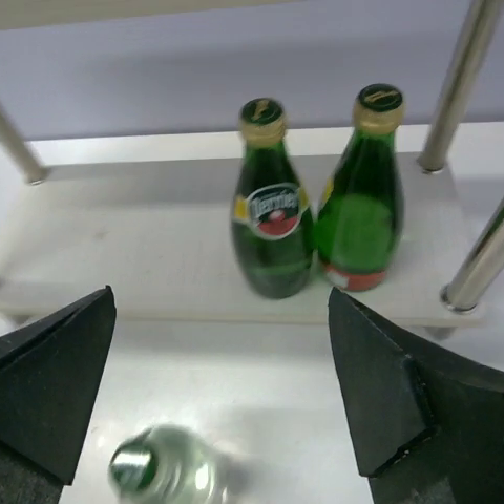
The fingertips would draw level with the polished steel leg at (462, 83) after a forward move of 25 centimeters.
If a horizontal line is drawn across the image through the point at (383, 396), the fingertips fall above it.
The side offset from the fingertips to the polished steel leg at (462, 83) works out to 20 centimeters right.
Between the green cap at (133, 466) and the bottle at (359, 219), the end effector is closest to the green cap.
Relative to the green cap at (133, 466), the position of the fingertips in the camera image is higher.
